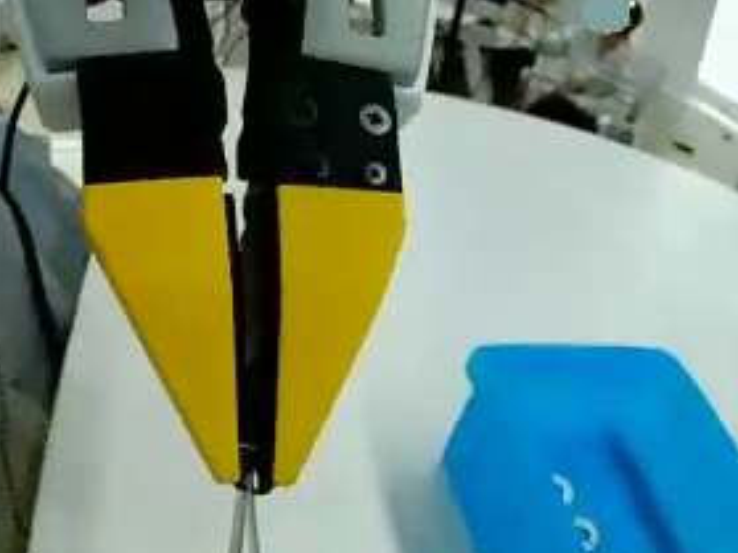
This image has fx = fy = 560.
[INFO] the surface at column 652, row 75 → the surface at column 281, row 297 length (inches): 105.6
[INFO] nearer to lens (the surface at column 384, row 115 / the surface at column 657, row 25): surface at column 384, row 115
[INFO] measured depth of the surface at column 281, row 297 (inches): 3.0
[INFO] the surface at column 379, row 459 depth from viewpoint (inches): 8.3
[INFO] depth of the surface at column 652, row 75 (inches): 86.8
[INFO] the surface at column 353, row 427 z-depth (inches): 8.7
[INFO] the surface at column 477, row 255 depth from viewpoint (inches): 14.5
